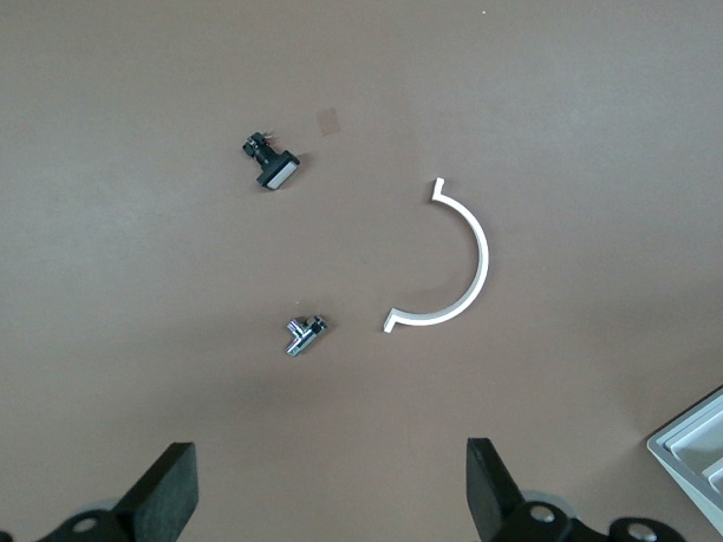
From where the camera sits, does the spot at pixel (56, 510) lie nearer than the spot at pixel (217, 15)?
Answer:
No.
Guess how far the spot at pixel (618, 471) is from the lens.
Answer:
580 millimeters.
depth of the spot at pixel (440, 494)
Answer:
600 millimeters.
What's the distance from my viewpoint to the spot at pixel (614, 364)?
Answer:
562 millimeters.
How far from the camera would you say the spot at pixel (115, 283) is?
Answer:
594 millimeters.
what is distance of the spot at pixel (442, 455) to the camera
Answer:
593 millimeters.
